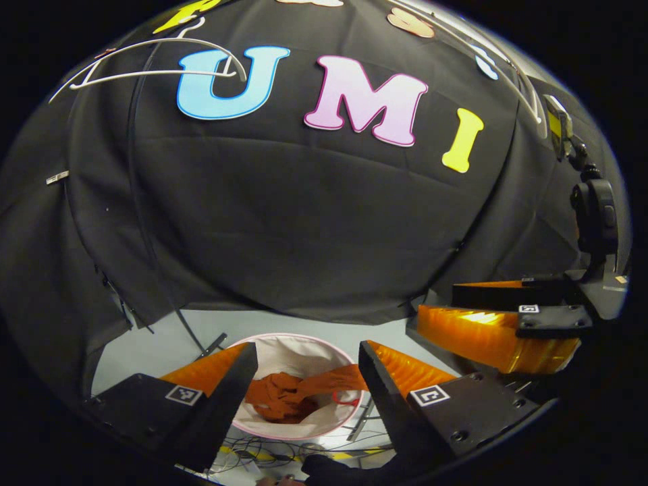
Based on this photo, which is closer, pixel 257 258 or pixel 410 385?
pixel 410 385

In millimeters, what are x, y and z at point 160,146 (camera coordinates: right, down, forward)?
(-447, -313, 415)

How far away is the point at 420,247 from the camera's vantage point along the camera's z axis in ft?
2.42

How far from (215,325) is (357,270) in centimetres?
67.0

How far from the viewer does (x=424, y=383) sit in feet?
0.26

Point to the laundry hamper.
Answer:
(310,351)

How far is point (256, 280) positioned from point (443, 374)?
2.422ft

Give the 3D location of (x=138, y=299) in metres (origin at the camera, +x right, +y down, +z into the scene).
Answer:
(-0.864, 0.302, 0.703)

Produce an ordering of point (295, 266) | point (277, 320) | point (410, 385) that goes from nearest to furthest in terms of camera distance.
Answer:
point (410, 385) < point (295, 266) < point (277, 320)

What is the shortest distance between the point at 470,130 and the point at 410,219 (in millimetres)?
417

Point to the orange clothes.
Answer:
[289, 395]

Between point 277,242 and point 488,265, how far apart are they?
2.979 feet

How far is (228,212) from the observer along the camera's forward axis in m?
0.58

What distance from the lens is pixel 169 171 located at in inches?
18.33

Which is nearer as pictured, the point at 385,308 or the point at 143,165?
the point at 143,165

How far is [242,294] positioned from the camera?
788 millimetres

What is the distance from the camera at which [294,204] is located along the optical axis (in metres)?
0.60

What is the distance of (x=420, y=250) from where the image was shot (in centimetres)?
74.7

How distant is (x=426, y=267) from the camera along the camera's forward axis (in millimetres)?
804
